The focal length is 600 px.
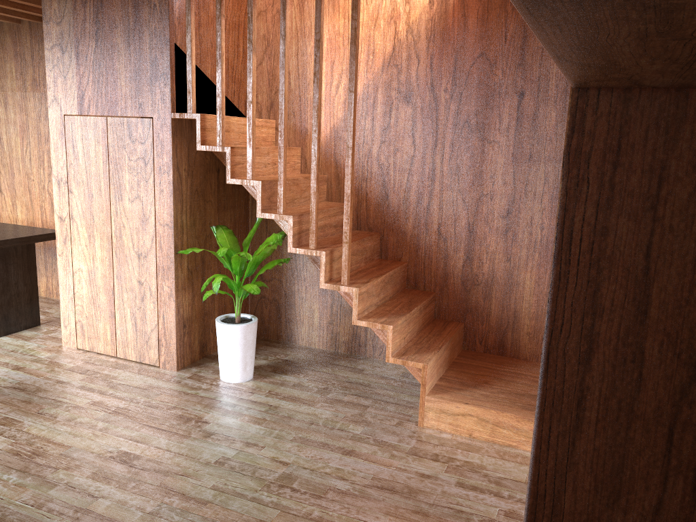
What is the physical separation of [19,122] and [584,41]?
5857 millimetres

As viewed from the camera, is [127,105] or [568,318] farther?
[127,105]

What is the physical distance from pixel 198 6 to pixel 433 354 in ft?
9.63

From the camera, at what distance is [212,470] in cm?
271

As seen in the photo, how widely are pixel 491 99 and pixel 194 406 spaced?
2463 millimetres

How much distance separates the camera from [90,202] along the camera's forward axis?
386 cm

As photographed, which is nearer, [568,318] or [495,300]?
[568,318]

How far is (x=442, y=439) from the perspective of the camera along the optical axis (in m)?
3.08

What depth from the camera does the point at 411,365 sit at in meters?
3.17

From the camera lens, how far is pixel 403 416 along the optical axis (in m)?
3.32

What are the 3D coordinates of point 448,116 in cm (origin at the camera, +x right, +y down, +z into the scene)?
(55, -91, 370)

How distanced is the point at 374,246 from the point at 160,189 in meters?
1.37

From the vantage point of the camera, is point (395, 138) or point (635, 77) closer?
point (635, 77)

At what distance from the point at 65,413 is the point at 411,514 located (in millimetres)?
1927

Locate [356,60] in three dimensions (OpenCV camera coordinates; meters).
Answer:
(-0.01, -1.03, 3.05)

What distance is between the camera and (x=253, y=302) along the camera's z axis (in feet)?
14.8

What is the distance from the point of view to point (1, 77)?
201 inches

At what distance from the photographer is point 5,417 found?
3118 mm

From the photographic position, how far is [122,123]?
12.0ft

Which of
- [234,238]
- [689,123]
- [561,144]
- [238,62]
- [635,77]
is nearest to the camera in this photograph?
[635,77]

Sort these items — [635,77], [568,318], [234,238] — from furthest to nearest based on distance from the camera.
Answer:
1. [234,238]
2. [568,318]
3. [635,77]

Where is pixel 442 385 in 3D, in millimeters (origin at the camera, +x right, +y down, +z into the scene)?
(469, 665, 3326)

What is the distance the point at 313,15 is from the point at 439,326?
85.5 inches
